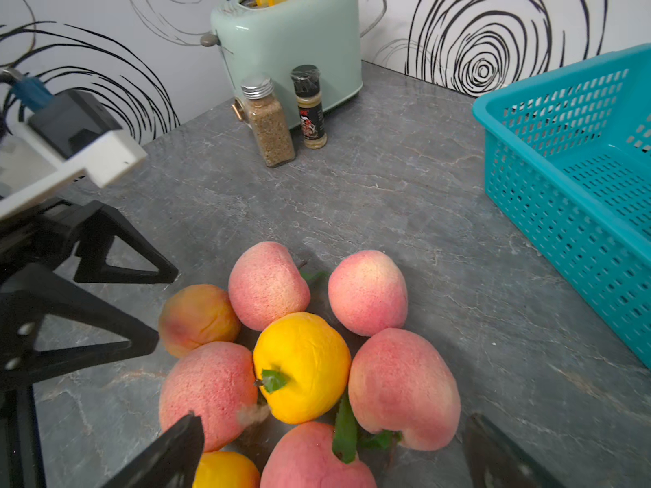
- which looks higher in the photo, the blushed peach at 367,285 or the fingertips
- the blushed peach at 367,285
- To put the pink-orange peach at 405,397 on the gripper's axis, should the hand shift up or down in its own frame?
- down
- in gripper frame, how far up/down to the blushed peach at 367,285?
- down: 4.4 centimeters
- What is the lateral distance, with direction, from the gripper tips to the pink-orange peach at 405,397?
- right: 4.5 centimeters
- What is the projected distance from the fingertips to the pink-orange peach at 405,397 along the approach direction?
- about 5.3 centimeters
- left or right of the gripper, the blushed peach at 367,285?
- right
